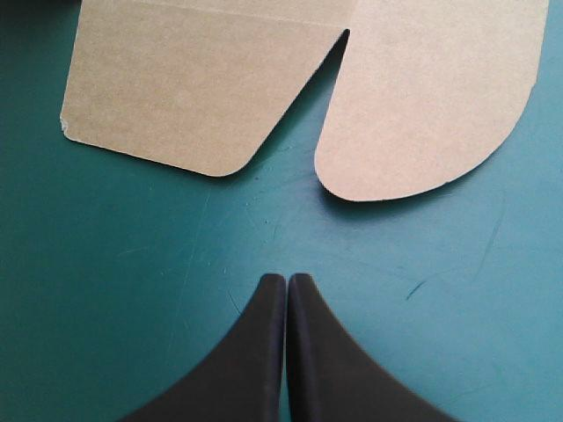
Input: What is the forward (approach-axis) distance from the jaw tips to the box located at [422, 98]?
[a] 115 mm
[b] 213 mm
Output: a
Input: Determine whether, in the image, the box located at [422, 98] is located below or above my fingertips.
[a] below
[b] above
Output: b
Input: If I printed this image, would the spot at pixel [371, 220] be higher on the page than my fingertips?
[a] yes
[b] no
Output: a
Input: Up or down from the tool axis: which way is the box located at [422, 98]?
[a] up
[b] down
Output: a
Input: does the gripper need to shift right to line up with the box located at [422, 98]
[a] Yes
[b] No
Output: a
